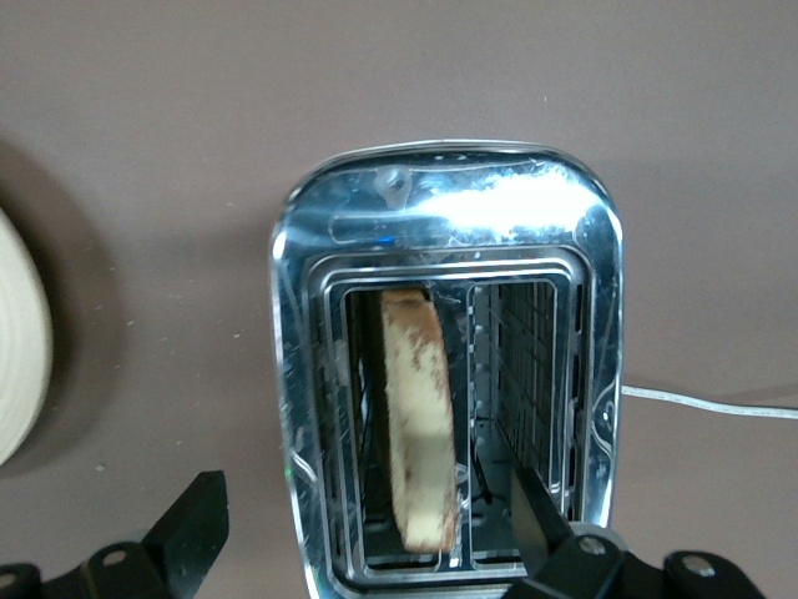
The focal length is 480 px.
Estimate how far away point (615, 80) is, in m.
0.355
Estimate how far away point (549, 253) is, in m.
0.197
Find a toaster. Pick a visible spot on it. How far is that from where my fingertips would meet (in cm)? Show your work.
Where the fingertips would meet: pixel (370, 477), depth ≈ 16.4 cm
Toaster: pixel (503, 230), depth ≈ 19.4 cm
Forward = object depth - fingertip depth = 19.4 - 16.4 = 3.0 cm
Right of the fingertips ≈ 5.1 cm
Down from the fingertips ≈ -8.8 cm
Distance = sqrt(forward^2 + right^2 + down^2) = sqrt(3.0^2 + 5.1^2 + (-8.8)^2) = 10.6 cm
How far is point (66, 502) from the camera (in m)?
0.421
